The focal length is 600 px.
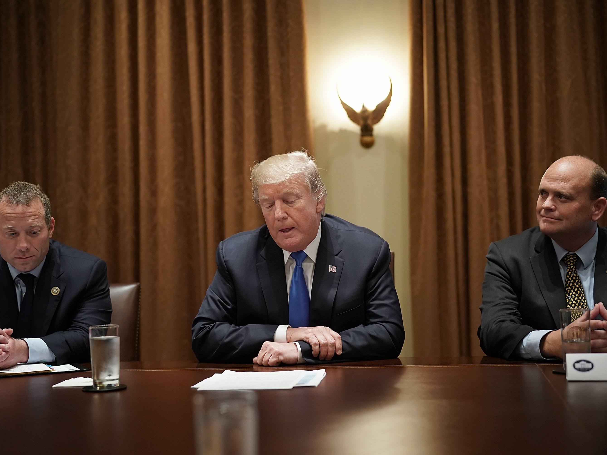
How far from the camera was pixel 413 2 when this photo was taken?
11.6 feet

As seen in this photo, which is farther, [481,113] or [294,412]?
[481,113]

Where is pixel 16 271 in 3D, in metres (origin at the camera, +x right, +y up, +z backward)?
(-1.26, -0.20, -2.62)

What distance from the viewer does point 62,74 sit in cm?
385

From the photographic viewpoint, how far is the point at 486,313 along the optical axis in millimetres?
2396

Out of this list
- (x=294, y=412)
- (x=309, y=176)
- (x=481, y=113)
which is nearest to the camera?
(x=294, y=412)

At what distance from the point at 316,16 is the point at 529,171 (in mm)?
1620

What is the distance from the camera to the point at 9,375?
190 cm

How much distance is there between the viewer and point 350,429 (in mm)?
1120

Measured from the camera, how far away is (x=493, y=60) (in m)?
3.48

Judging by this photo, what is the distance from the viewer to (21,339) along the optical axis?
2186 millimetres

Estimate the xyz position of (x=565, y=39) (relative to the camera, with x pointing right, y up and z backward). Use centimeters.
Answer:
(151, 109, -344)

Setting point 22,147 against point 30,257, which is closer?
point 30,257

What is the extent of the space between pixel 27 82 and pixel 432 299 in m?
2.95

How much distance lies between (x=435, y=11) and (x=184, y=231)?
6.62 feet

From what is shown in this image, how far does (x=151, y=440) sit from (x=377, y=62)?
122 inches

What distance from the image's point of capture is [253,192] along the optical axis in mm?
2630

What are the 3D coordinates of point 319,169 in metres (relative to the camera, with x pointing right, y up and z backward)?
(0.10, 0.36, -3.73)

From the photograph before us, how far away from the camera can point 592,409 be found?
3.94 ft

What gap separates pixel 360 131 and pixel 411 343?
1.35 meters

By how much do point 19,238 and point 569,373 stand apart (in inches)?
86.0

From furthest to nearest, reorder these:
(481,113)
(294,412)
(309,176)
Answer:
(481,113)
(309,176)
(294,412)
